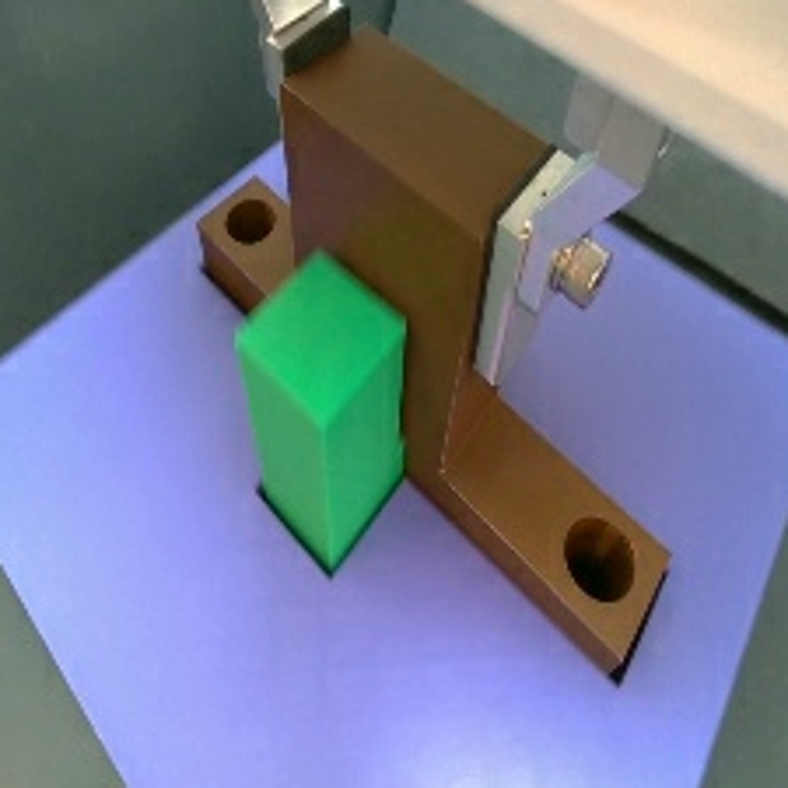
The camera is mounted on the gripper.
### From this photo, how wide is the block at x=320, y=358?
3.8 centimetres

